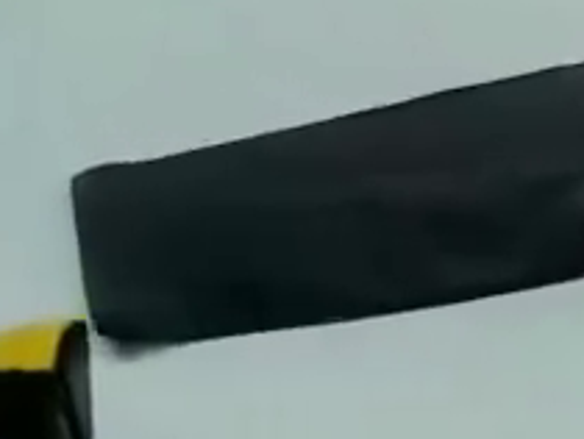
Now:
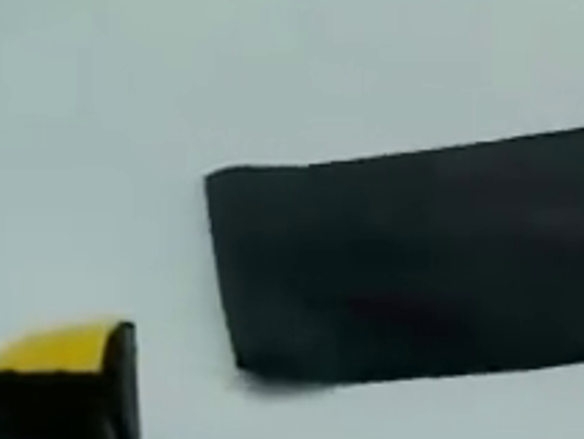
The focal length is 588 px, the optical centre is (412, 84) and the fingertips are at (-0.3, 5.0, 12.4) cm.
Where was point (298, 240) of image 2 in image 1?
[157, 225]
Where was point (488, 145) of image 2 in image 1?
[329, 123]
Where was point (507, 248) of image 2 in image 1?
[341, 213]
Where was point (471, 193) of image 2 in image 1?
[309, 167]
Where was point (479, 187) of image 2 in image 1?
[317, 162]
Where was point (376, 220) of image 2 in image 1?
[226, 200]
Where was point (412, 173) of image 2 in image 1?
[259, 155]
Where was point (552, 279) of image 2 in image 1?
[383, 236]
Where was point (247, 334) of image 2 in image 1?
[106, 306]
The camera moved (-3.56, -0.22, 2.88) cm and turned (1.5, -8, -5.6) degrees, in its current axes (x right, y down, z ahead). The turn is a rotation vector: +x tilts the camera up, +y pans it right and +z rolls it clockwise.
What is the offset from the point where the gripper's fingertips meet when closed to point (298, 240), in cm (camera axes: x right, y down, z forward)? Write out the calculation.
Match in image 1: (157, 225)
Lens distortion: too large to triangulate
Depth by eye ≈ 19.1 cm
Right of the camera ≈ -3.8 cm
Down from the camera ≈ 5.3 cm
From the fingertips = (right, down, depth) - fingertips = (-3.8, 5.3, 19.1) - (-0.3, 5.0, 12.4) = (-3.5, 0.3, 6.7) cm
Between the fingers? no
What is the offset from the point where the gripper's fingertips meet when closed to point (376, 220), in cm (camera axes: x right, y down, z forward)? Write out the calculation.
Match in image 1: (226, 200)
Lens distortion: too large to triangulate
Depth by eye ≈ 20.1 cm
Right of the camera ≈ -1.2 cm
Down from the camera ≈ 4.8 cm
From the fingertips = (right, down, depth) - fingertips = (-1.2, 4.8, 20.1) - (-0.3, 5.0, 12.4) = (-0.9, -0.2, 7.7) cm
Between the fingers? no
